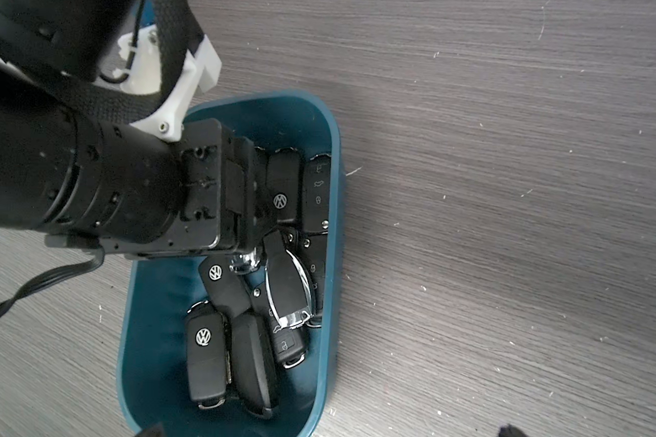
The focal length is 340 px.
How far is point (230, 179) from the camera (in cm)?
19.0
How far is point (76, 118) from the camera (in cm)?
13.2
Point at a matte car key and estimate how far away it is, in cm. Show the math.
Location: (224, 286)
Endpoints: (207, 293), (243, 278)
Apparent size = sqrt((243 - 207)^2 + (293 - 278)^2) = 39 px
Real size: about 3.2 cm
Depth = focal length * real size / apparent size = 340 * 3.2 / 39 = 27.9 cm
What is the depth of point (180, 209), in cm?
18.7
